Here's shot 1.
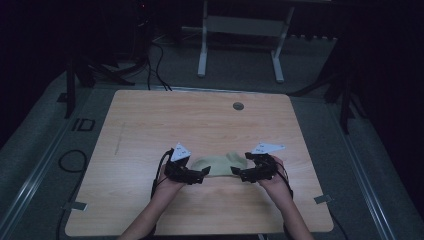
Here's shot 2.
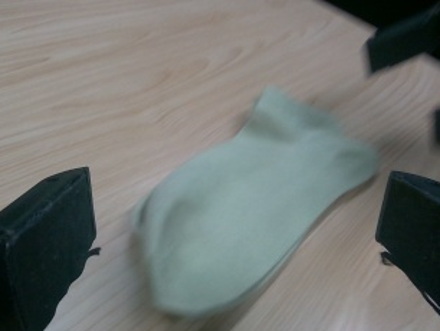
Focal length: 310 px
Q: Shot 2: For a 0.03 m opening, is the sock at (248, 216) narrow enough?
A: nope
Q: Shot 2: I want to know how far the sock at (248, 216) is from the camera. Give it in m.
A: 0.181 m
